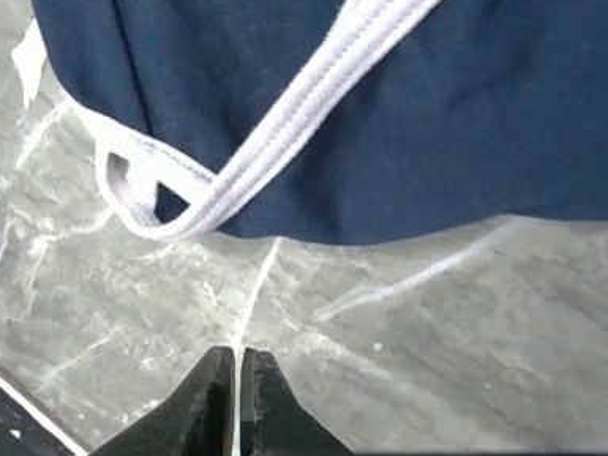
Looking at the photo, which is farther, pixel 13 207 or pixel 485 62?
pixel 13 207

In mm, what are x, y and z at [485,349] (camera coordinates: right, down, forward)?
(38, 26, 145)

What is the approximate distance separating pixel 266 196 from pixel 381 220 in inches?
0.93

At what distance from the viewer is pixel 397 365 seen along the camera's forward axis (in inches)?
6.18

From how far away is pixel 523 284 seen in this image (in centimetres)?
13.7

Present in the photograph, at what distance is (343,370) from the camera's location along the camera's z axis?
0.540ft

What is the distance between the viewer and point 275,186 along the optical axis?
0.138m

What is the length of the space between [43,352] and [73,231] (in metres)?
0.053

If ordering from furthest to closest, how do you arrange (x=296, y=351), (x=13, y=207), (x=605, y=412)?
(x=13, y=207), (x=296, y=351), (x=605, y=412)

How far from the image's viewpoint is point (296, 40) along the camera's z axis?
5.19 inches

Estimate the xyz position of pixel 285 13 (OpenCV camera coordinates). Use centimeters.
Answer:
(-0.4, -4.0, 13.1)

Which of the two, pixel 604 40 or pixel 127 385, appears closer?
pixel 604 40

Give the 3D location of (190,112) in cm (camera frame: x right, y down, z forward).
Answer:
(-2.4, -2.4, 14.4)

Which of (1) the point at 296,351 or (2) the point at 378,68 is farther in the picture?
(1) the point at 296,351

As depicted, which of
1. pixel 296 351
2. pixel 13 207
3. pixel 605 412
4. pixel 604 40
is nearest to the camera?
pixel 604 40

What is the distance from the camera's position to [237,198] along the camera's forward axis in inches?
5.36

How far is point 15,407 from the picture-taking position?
24.0cm

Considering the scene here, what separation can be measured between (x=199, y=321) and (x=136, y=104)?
0.202ft

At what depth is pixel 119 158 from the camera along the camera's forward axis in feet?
0.535

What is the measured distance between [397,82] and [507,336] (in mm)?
58

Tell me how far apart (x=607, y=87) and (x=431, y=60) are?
27mm

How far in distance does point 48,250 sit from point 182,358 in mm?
52

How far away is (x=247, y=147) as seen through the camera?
0.416 ft
